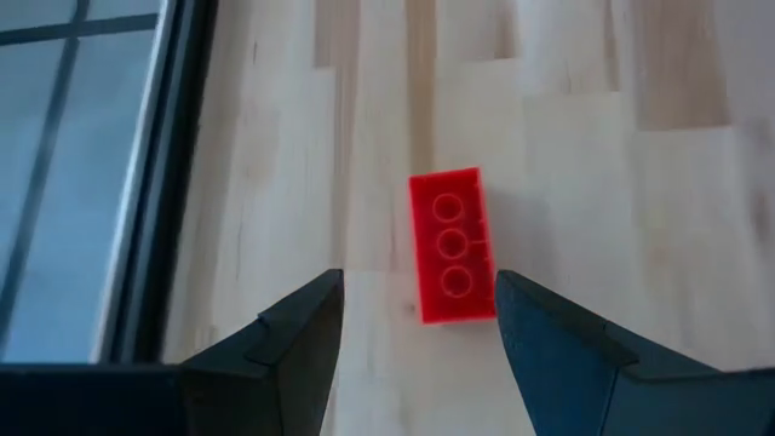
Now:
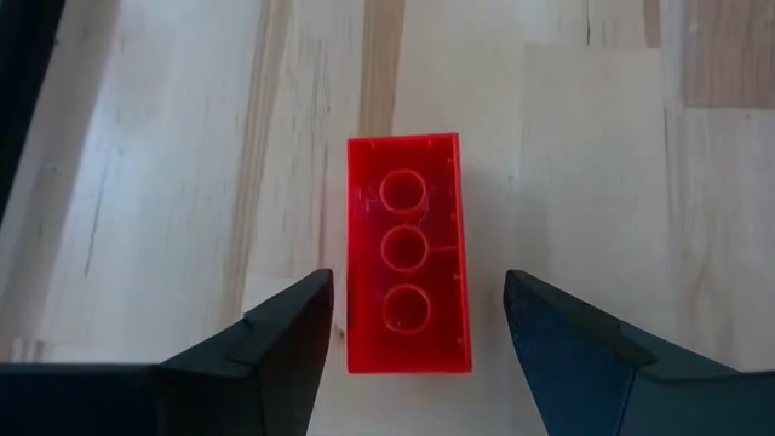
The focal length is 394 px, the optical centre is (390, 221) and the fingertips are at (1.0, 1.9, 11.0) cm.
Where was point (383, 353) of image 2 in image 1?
[443, 309]
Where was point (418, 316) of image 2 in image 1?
[464, 286]
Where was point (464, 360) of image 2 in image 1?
[495, 310]
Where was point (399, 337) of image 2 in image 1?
[452, 299]
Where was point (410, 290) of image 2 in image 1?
[458, 270]
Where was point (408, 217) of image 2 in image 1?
[452, 224]
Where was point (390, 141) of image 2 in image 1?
[436, 176]
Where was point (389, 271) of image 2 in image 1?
[443, 259]
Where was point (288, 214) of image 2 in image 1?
[369, 228]
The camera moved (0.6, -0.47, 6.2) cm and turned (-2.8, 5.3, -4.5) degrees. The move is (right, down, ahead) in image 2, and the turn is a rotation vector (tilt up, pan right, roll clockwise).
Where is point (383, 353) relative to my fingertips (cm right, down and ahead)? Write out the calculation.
In image 1: (443, 309)
Lens distortion: small
Corrected for the turn = (443, 309) rotated by (2.8, -5.3, 4.5) degrees = (400, 291)
Parallax in y = 291 - 353 = -62 px
Pixels from centre = 291 - 221 = 70 px
Depth = (focal length · move down - pixels from centre · move ahead) / parallax = (394 · (-0.47) - 70 · 6.2) / (-62) = (-185.18 - 434) / (-62) = -619.18 / (-62) = 10.0 cm
Right of the camera = (x - centre x) · depth / focal length = (383 - 390) · 10.0 / 394 = -0.2 cm
Down from the camera = (y - centre y) · depth / focal length = (353 - 221) · 10.0 / 394 = 3.4 cm
From the fingertips = (right, down, depth) - fingertips = (-0.2, 3.4, 10.0) - (1.0, 1.9, 11.0) = (-1.2, 1.5, -1.0) cm
Would closing now pinch that exact spot? maybe
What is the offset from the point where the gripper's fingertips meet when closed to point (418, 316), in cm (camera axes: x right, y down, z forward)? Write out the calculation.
In image 1: (464, 286)
Lens distortion: small
Corrected for the turn = (464, 286) rotated by (2.8, -5.3, 4.5) degrees = (422, 270)
Parallax in y = 270 - 316 = -46 px
Pixels from centre = 270 - 221 = 49 px
Depth = (focal length · move down - pixels from centre · move ahead) / parallax = (394 · (-0.47) - 49 · 6.2) / (-46) = (-185.18 - 303.8) / (-46) = -488.98 / (-46) = 10.6 cm
Right of the camera = (x - centre x) · depth / focal length = (418 - 390) · 10.6 / 394 = 0.8 cm
Down from the camera = (y - centre y) · depth / focal length = (316 - 221) · 10.6 / 394 = 2.6 cm
From the fingertips = (right, down, depth) - fingertips = (0.8, 2.6, 10.6) - (1.0, 1.9, 11.0) = (-0.2, 0.7, -0.4) cm
Would closing now pinch that exact spot? yes
